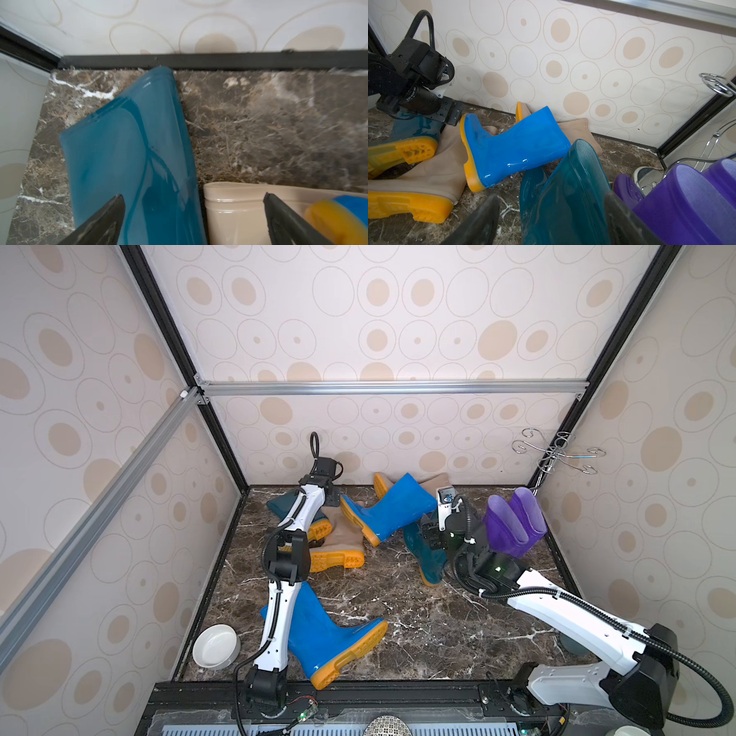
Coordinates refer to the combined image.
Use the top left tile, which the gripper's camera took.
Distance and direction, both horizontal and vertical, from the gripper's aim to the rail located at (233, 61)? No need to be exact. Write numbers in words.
right: fifty-two millimetres and up: seventy-five millimetres

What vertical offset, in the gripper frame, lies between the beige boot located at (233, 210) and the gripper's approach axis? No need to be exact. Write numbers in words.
down: twenty-six millimetres

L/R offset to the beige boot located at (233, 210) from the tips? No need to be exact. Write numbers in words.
right: thirty-three millimetres

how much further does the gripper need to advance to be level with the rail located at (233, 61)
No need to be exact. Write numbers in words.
one hundred thirty-four millimetres

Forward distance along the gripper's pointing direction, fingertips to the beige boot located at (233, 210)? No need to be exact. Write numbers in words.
eleven millimetres

